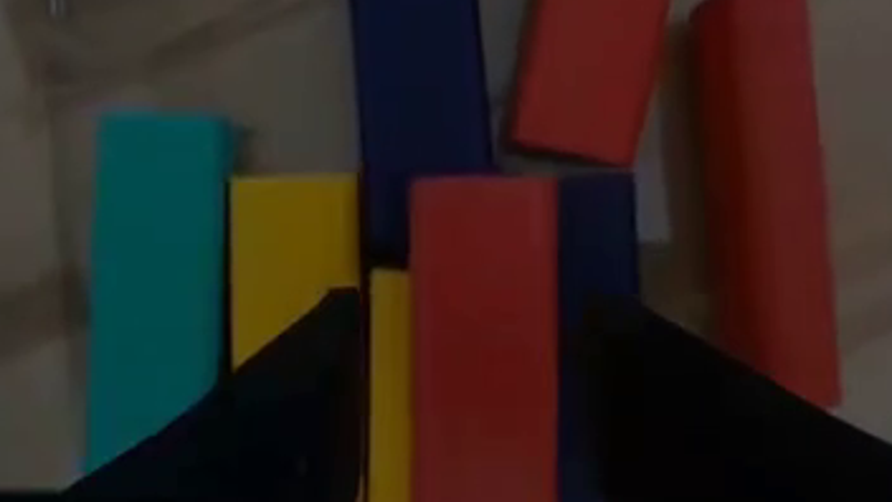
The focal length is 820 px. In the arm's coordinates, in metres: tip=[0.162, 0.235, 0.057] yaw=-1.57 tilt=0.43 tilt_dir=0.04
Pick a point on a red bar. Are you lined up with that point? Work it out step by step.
Red bar: pixel (482, 399)
Spot straight below the gripper: (470, 318)
Error right in the picture ≈ 0.002 m
Error up in the picture ≈ -0.014 m
Picture right, in the arm's axes = (cos(yaw), sin(yaw)) = (cos(-1.57), sin(-1.57)) = (0.001, -1.000)
Picture up, in the arm's axes = (-sin(yaw), cos(yaw)) = (1.000, 0.001)
Move = error right * picture right + error up * picture up = 0.002 * (0.001, -1.000) + (-0.014) * (1.000, 0.001) = (-0.014, -0.002) m
New position = tip + move = (0.162, 0.235) + (-0.014, -0.002) = (0.148, 0.233) m
Length of the move = sqrt((-0.014)^2 + (-0.002)^2) = 0.014 m
Lined up (within 0.02 m)? 0.014 < 0.02, so yes
